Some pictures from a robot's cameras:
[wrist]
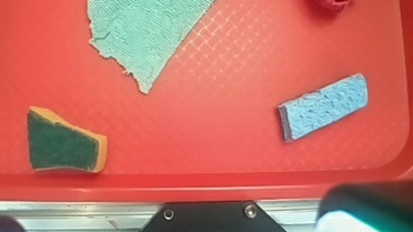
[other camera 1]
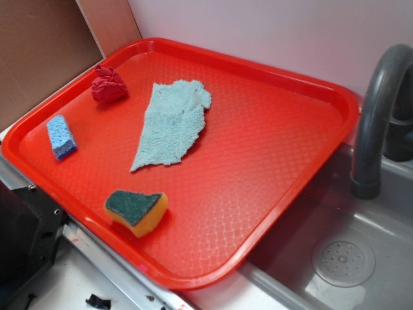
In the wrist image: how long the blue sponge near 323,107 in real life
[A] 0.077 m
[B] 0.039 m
A
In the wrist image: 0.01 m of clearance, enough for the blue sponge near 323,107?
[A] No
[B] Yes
A
